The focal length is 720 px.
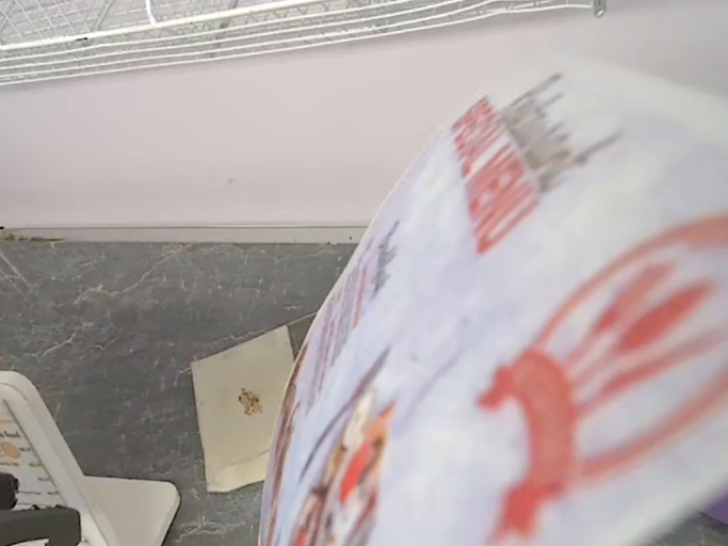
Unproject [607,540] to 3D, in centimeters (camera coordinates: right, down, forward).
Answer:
(1.8, 2.0, 5.8)

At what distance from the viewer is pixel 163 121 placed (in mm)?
655

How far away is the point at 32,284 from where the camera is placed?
0.756 metres

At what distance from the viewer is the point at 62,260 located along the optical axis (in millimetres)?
771

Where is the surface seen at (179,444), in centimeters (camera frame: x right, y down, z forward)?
(-15.7, 13.5, 57.7)

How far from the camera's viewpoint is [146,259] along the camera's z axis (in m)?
0.734

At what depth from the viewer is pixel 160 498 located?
54.2 cm

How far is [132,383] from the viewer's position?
631 mm

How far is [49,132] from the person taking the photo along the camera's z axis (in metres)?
0.710

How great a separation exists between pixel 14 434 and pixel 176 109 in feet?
1.103

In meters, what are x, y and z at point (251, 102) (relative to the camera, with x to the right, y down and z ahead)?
(-0.100, -0.132, 0.617)

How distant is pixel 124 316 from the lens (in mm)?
689

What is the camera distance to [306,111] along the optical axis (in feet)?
2.003

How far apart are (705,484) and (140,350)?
0.645m

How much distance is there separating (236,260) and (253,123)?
0.438 feet
